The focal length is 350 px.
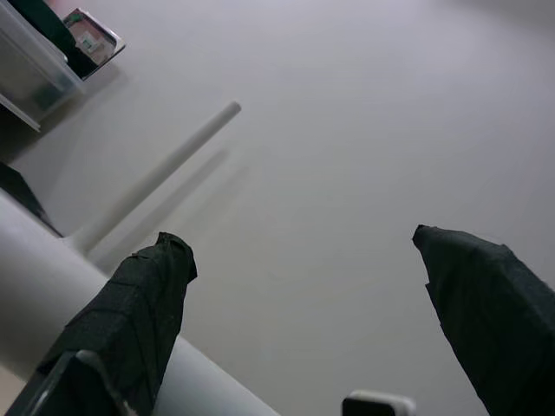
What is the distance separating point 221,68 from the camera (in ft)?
2.675

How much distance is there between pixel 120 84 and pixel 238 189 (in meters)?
0.439

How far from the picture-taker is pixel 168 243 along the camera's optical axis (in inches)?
3.60

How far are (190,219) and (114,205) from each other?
0.163 meters

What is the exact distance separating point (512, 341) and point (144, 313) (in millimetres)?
71

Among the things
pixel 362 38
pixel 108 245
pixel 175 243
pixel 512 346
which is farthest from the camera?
pixel 362 38

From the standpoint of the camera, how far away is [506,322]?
67 mm

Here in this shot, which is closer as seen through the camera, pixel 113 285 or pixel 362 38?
pixel 113 285

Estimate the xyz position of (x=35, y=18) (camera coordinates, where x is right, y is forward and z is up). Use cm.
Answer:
(-52.5, 75.2, 40.4)

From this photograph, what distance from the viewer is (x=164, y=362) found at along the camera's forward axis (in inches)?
3.21

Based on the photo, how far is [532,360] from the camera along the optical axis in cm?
6.1

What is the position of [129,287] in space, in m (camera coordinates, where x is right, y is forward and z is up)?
(-0.030, 0.071, -0.016)

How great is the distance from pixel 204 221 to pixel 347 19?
1.948 ft

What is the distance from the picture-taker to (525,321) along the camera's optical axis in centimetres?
6.2

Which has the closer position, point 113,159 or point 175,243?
point 175,243

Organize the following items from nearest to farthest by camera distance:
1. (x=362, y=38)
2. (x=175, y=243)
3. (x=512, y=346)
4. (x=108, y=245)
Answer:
(x=512, y=346)
(x=175, y=243)
(x=108, y=245)
(x=362, y=38)

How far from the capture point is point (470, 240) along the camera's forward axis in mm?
82

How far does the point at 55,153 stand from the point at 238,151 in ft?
1.418

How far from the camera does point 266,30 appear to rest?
0.848m

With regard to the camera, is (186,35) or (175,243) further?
(186,35)

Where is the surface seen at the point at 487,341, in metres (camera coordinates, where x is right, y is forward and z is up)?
(0.043, 0.073, -0.028)

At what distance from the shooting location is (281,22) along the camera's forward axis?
2.802 ft

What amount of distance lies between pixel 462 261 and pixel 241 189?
59.5 centimetres
